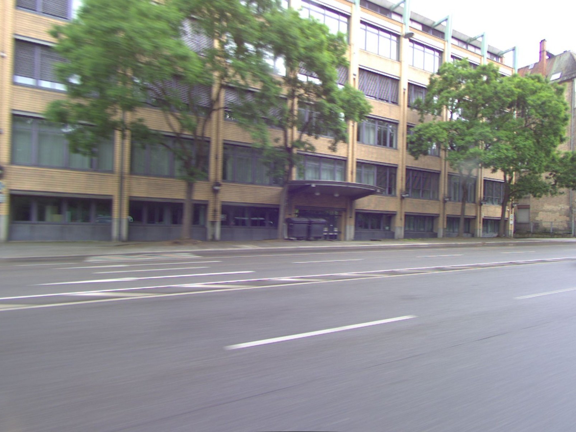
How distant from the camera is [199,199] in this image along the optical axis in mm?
24869

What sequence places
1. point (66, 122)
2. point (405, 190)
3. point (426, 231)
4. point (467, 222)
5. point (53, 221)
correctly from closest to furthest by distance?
point (66, 122)
point (53, 221)
point (405, 190)
point (426, 231)
point (467, 222)

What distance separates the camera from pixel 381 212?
1320 inches

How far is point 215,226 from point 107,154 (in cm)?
800

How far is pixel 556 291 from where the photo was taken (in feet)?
24.2

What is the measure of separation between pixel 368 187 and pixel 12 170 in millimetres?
22847

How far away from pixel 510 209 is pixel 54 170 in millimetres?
44966

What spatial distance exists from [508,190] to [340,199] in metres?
16.6

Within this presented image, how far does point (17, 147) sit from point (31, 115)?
1.97 m

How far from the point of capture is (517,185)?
31496 millimetres

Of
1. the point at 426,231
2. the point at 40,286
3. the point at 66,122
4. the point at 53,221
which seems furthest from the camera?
the point at 426,231

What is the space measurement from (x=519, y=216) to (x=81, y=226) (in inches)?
1941

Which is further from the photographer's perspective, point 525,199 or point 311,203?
point 525,199

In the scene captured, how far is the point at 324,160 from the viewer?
99.5ft

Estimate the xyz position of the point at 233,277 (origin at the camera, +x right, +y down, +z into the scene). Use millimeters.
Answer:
(-1238, 1369, 8209)

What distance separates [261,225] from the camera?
1094 inches

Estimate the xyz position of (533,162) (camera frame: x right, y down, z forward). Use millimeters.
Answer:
(18740, -3875, 26348)

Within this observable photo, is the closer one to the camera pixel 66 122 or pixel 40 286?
pixel 40 286

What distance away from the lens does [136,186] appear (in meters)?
23.0

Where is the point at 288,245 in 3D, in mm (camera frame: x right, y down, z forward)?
(21, 1550, 19155)

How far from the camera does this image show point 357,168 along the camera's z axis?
104 ft

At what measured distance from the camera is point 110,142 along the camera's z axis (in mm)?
22903

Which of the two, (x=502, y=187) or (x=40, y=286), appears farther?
(x=502, y=187)
